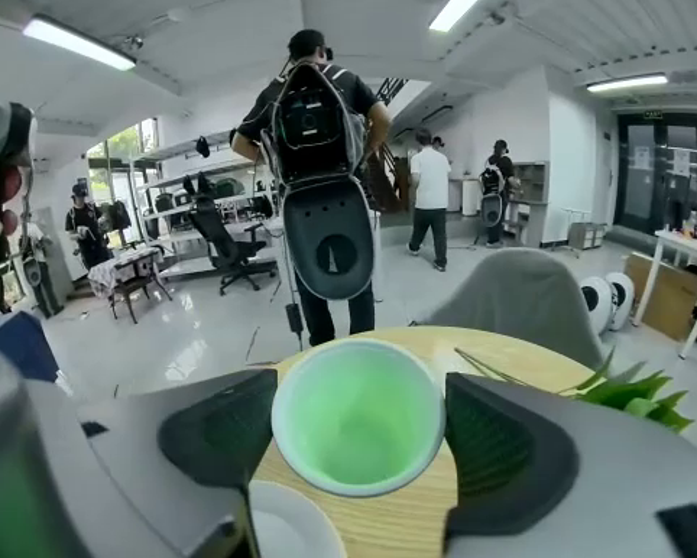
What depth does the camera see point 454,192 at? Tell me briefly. Roughly 4.39m.
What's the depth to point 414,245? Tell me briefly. Looks like 2.88m.
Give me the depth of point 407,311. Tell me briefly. 1.73m or so.
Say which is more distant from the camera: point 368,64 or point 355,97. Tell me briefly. point 368,64
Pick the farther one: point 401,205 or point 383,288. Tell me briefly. point 401,205
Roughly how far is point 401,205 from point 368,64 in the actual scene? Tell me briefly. Just about 3.44m.
